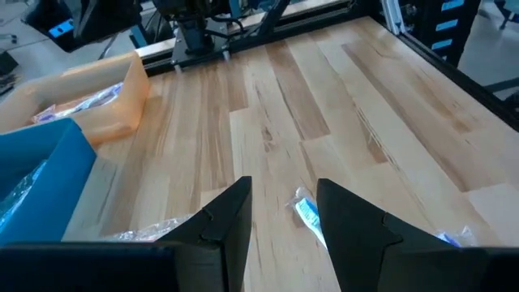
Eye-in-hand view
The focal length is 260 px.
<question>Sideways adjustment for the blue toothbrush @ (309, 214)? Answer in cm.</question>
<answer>3.6 cm to the right</answer>
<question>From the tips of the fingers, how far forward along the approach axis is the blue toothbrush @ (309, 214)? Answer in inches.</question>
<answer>4.7 in</answer>
